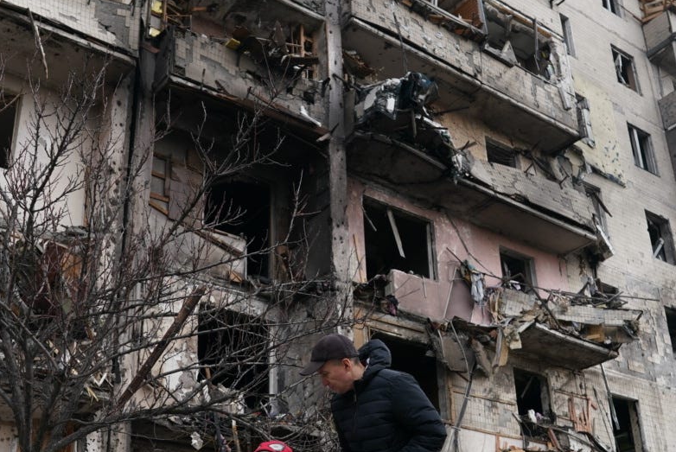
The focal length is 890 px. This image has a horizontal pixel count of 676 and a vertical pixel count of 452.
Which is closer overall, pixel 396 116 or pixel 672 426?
pixel 396 116

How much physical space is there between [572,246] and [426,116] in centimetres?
635

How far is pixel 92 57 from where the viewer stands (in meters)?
16.3

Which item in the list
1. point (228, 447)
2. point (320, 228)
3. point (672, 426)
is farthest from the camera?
point (672, 426)

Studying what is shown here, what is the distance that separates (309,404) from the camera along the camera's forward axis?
1570 centimetres

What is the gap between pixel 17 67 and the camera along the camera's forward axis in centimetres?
1644

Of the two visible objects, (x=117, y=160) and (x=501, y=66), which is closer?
(x=117, y=160)

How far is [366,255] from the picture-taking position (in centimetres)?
1989

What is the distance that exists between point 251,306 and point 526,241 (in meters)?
8.55

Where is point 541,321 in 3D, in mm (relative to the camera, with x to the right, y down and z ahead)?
(4392, 2056, 19078)

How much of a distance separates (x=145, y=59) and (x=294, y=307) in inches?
215

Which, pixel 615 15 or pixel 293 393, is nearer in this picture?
pixel 293 393

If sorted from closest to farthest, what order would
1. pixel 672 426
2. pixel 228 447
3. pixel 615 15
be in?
pixel 228 447, pixel 672 426, pixel 615 15

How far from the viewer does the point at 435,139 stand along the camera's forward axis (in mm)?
18983

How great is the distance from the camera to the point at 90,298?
27.1 ft

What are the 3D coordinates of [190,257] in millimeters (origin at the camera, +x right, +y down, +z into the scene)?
(-2075, 449, 12695)

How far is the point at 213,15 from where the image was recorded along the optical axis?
19.6 m

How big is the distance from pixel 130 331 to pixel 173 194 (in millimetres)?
4015

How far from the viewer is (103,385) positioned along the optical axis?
12422 mm

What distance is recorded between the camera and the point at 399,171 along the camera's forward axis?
64.1ft

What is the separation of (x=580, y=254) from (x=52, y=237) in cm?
1653

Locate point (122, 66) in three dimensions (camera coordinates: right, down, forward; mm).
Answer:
(-3914, -2893, 16574)

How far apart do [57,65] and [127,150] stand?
6.95ft
